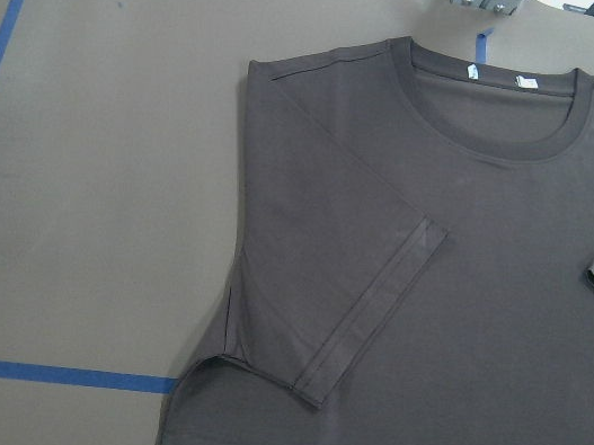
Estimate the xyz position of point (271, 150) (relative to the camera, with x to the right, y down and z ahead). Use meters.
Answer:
(-0.020, -0.057, 0.418)

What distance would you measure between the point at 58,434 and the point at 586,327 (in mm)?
386

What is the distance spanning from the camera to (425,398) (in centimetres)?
36.3

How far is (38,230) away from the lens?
36.7cm

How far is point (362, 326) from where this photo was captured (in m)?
0.375

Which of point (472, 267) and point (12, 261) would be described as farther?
point (472, 267)

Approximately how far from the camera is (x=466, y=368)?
375mm

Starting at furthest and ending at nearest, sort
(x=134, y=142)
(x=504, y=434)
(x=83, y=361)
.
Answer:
(x=134, y=142) > (x=504, y=434) > (x=83, y=361)

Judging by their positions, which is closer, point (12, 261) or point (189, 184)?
point (12, 261)

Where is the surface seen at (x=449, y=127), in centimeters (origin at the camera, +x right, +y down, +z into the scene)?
(13.2, -8.2, 45.5)

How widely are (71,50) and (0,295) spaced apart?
0.200 m

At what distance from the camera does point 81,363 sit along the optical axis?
0.339 m

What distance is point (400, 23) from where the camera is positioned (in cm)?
49.0

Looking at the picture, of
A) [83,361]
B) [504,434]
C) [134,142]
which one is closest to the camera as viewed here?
[83,361]

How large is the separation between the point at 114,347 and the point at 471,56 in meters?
0.395

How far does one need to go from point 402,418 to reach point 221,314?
14.4cm

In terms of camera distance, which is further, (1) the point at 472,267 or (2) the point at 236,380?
(1) the point at 472,267

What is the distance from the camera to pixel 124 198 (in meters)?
0.385

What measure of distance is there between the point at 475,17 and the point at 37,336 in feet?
1.522

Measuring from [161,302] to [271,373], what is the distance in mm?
89

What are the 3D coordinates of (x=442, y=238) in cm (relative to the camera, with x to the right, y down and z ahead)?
(11.5, 1.3, 41.2)

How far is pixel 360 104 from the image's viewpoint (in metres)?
0.449

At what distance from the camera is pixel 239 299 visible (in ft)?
1.209
